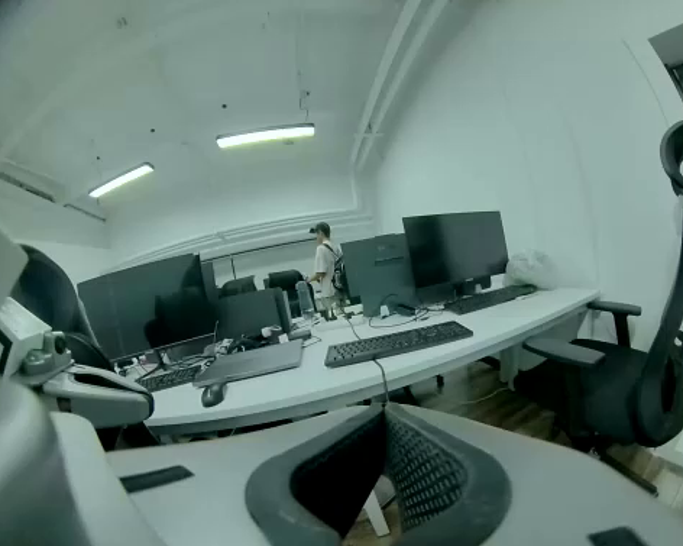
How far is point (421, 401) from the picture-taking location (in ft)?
4.30

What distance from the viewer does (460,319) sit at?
2.409ft

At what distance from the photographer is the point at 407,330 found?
683 mm

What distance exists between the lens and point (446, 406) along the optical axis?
3.891ft

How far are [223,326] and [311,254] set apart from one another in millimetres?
3108

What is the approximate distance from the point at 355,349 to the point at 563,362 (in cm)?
58.6

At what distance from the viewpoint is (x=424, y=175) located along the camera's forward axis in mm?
2205

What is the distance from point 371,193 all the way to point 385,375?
12.187 feet

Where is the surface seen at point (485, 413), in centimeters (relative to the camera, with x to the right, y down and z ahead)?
(85.7, 86.2, 98.9)

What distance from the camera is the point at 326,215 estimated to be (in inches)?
144.59

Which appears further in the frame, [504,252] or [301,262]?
[301,262]

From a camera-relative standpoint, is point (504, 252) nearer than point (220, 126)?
Yes

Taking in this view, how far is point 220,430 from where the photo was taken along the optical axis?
461mm

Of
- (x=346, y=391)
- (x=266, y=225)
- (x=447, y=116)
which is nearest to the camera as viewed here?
(x=346, y=391)

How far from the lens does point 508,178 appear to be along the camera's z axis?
3.730ft

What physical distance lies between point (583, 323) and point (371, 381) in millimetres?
1043

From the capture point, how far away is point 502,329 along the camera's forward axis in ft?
1.73

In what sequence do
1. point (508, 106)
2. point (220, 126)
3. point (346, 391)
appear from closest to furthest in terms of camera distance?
point (346, 391)
point (508, 106)
point (220, 126)

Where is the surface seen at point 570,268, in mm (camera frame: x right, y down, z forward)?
(1184, -54, 769)

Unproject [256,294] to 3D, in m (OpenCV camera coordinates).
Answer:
(-0.400, 0.097, 1.020)

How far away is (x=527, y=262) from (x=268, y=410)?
1.28 metres

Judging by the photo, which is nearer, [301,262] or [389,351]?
[389,351]

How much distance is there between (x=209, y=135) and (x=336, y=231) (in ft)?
8.07
